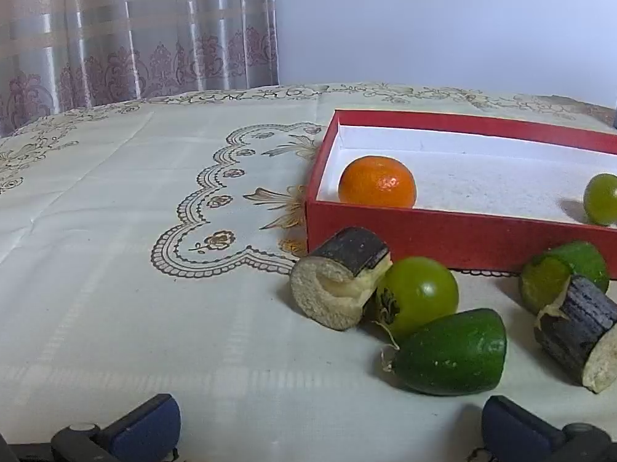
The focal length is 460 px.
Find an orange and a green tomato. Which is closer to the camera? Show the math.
Orange: pixel (378, 180), depth ≈ 24.2 cm
Green tomato: pixel (419, 293), depth ≈ 16.9 cm
Comparison: 16.9 < 24.2
Answer: green tomato
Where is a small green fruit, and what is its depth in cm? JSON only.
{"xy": [605, 198], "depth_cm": 25.1}
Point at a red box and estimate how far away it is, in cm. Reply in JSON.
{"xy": [529, 250], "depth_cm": 20.9}
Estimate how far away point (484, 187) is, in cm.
30.4
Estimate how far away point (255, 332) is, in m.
0.187
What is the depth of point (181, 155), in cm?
37.4
